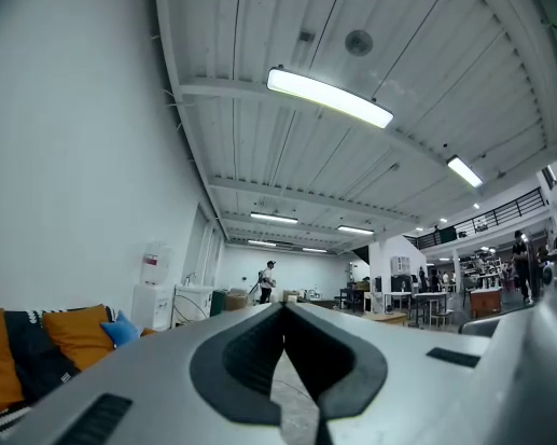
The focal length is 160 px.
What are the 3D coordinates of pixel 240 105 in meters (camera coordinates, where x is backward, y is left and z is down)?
(-1.619, 0.437, -1.355)

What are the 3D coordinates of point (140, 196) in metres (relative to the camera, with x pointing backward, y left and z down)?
(-1.321, 1.359, -0.258)

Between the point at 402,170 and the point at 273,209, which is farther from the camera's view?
the point at 273,209

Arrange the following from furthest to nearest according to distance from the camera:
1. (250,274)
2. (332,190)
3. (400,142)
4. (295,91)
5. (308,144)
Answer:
(250,274) > (332,190) > (308,144) > (400,142) > (295,91)

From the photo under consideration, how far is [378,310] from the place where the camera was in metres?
4.260

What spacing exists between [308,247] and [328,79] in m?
4.665

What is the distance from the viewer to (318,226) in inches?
196.35

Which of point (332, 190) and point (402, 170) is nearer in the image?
point (402, 170)

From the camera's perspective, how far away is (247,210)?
175.70 inches

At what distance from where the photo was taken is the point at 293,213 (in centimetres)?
434.5

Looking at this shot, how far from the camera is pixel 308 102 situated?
137.2 cm

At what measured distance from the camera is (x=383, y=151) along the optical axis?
2.018 metres

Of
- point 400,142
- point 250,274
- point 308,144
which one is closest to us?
point 400,142

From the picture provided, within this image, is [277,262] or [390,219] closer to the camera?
[390,219]

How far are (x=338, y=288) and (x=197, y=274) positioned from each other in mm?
4447

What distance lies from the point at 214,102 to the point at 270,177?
159.9 cm

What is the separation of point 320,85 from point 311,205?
113.68 inches

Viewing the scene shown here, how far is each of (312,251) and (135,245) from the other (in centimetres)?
499.9

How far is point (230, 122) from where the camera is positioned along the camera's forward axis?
6.075 ft

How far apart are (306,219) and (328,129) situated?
2.982m

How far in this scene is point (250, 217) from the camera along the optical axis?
465.6 centimetres

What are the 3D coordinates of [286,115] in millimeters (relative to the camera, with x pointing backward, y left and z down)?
(-1735, -87, -1271)

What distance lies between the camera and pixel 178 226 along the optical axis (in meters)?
2.314
